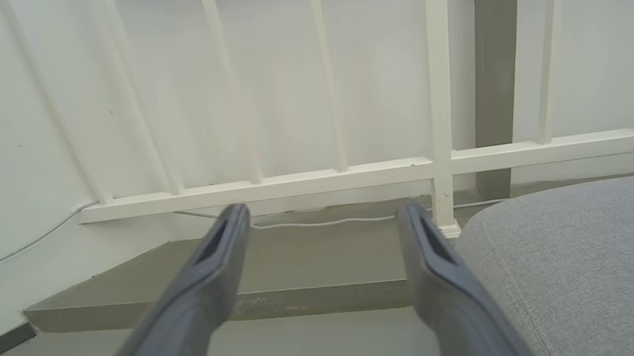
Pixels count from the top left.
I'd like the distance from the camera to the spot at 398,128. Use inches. 37 inches.
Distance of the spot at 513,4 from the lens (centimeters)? 76 centimeters.
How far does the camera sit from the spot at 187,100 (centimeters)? 94 centimeters.
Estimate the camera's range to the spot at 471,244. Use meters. 0.42 meters.
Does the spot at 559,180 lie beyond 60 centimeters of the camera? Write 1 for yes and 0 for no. 1
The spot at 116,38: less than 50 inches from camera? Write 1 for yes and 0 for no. 1
